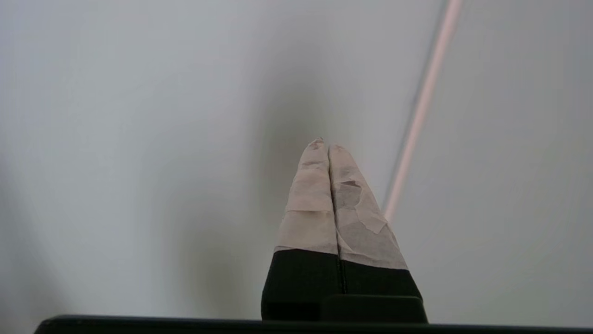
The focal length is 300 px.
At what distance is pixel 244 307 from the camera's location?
0.485m

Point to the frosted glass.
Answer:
(139, 116)

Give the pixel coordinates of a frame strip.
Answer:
[419, 116]

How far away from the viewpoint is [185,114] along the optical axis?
31.8 centimetres
